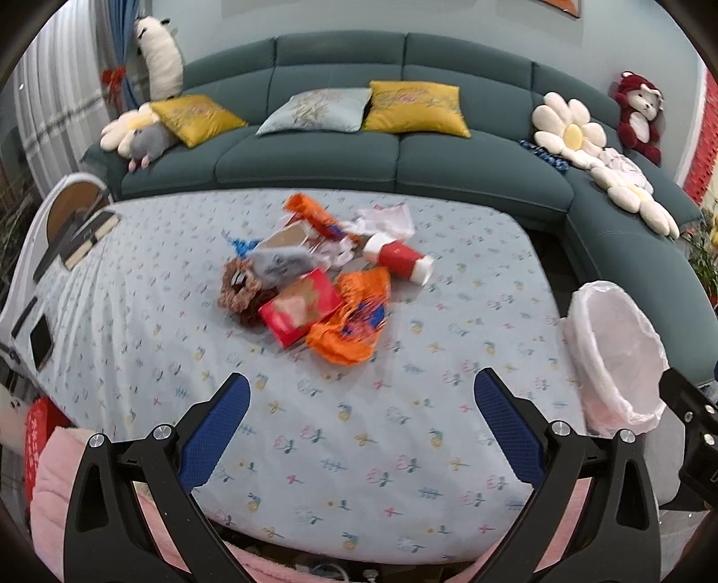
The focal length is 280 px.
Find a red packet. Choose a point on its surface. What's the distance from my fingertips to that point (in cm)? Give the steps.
Where the fingertips would meet: pixel (359, 363), depth ≈ 13.1 cm
Red packet: pixel (299, 307), depth ≈ 30.6 cm
Forward = object depth - fingertip depth = 30.6 - 13.1 = 17.5 cm
Right of the fingertips ≈ -6.7 cm
Down from the fingertips ≈ -1.6 cm
Distance = √(forward² + right² + down²) = √(17.5² + (-6.7)² + (-1.6)²) = 18.8 cm
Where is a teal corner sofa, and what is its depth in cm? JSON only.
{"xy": [341, 153], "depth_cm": 85.3}
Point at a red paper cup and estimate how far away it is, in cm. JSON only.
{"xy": [398, 259], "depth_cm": 34.7}
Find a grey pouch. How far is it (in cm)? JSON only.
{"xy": [281, 265], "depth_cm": 32.3}
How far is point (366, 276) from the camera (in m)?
0.361
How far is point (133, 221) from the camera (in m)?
0.517
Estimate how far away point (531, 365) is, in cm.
28.6
